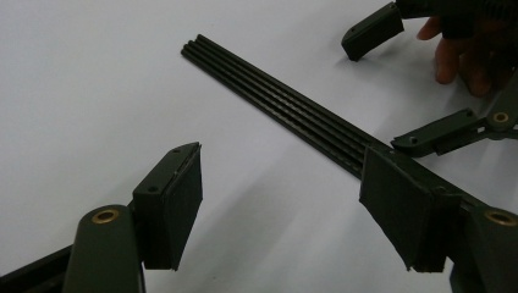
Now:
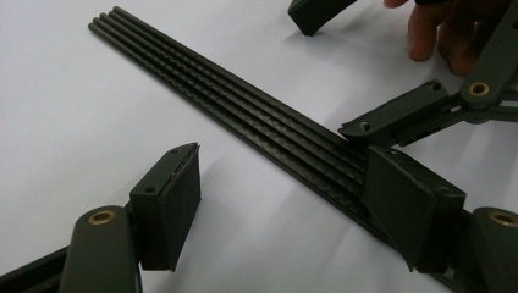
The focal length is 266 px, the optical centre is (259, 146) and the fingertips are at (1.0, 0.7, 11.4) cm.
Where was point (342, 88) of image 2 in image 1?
[384, 106]
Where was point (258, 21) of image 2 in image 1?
[312, 47]
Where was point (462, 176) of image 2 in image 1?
[483, 181]
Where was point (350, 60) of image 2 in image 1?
[388, 82]
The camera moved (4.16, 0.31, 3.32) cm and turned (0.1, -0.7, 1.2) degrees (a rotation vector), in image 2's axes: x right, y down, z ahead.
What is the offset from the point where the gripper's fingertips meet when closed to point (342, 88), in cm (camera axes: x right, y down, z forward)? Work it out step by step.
Match in image 1: (384, 106)
Lens distortion: small
Corrected for the turn = (384, 106) rotated by (-0.1, 0.7, -1.2) degrees = (387, 104)
Disparity in x = 387 - 342 = 45 px
Pixels from centre = 387 - 259 = 128 px
Depth = (focal length * move right - pixels from centre * move ahead) / disparity = (266 * 4.16 - 128 * 3.32) / 45 = (1106.56 - 424.96) / 45 = 681.6 / 45 = 15.1 cm
Right of the camera = (x - centre x) * depth / focal length = (342 - 259) * 15.1 / 266 = 4.7 cm
Down from the camera = (y - centre y) * depth / focal length = (88 - 146) * 15.1 / 266 = -3.3 cm
Offset = (right, down, depth) - fingertips = (4.7, -3.3, 15.1) - (1.0, 0.7, 11.4) = (3.7, -4.0, 3.7) cm
Would closing now pinch that exact spot? no
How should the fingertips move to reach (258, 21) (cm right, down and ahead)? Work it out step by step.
Match in image 1: (312, 47)
Lens distortion: small
Corrected for the turn = (312, 47) rotated by (-0.1, 0.7, -1.2) degrees = (313, 46)
Disparity in x = 313 - 258 = 55 px
Pixels from centre = 313 - 259 = 54 px
Depth = (focal length * move right - pixels from centre * move ahead) / disparity = (266 * 4.16 - 54 * 3.32) / 55 = (1106.56 - 179.28) / 55 = 927.28 / 55 = 16.9 cm
Right of the camera = (x - centre x) * depth / focal length = (258 - 259) * 16.9 / 266 = -0.1 cm
Down from the camera = (y - centre y) * depth / focal length = (21 - 146) * 16.9 / 266 = -7.9 cm
Offset = (right, down, depth) - fingertips = (-0.1, -7.9, 16.9) - (1.0, 0.7, 11.4) = (-1.1, -8.6, 5.5) cm
Would closing now pinch that exact spot? no
